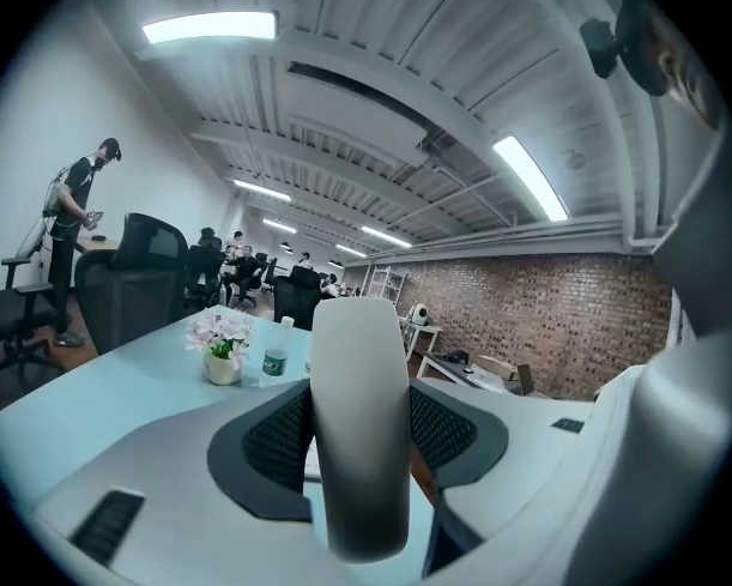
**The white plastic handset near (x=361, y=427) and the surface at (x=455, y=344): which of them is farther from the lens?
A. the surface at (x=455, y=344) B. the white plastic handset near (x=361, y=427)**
A

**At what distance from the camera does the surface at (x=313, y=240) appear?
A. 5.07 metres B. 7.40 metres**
A

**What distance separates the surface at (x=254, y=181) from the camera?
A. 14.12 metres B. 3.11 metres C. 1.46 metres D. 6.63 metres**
B

